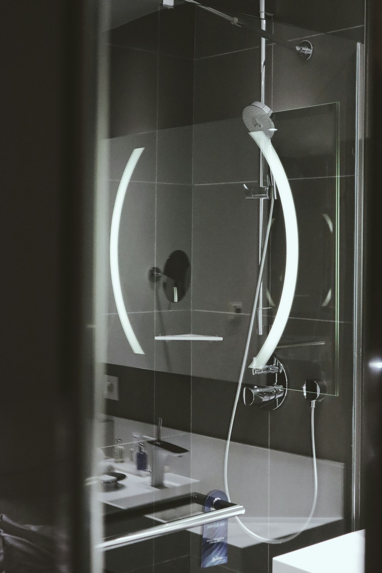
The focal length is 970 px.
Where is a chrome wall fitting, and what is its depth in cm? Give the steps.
Position in the image: (268, 391)
Edges: (251, 405), (283, 366)
Apparent size = sqrt((283 - 251)**2 + (405 - 366)**2) = 50 px
Real size ~ 12.8 cm
Distance from the camera = focal length * real size / apparent size = 970 * 12.8 / 50 = 248.3 cm
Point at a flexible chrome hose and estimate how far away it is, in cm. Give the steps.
Position in the image: (238, 395)
Edges: (269, 541), (272, 192)
Apparent size = sqrt((272 - 269)**2 + (541 - 192)**2) = 349 px
Real size ~ 87.0 cm
Distance from the camera = focal length * real size / apparent size = 970 * 87.0 / 349 = 241.8 cm
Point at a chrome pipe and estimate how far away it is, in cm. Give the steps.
Position in the image: (172, 527)
Edges: (96, 547), (244, 509)
Apparent size = sqrt((244 - 96)**2 + (547 - 509)**2) = 153 px
Real size ~ 36.0 cm
Distance from the camera = focal length * real size / apparent size = 970 * 36.0 / 153 = 228.2 cm
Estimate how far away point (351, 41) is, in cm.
251.9
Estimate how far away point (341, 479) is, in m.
2.516
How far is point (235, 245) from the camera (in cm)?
236.0
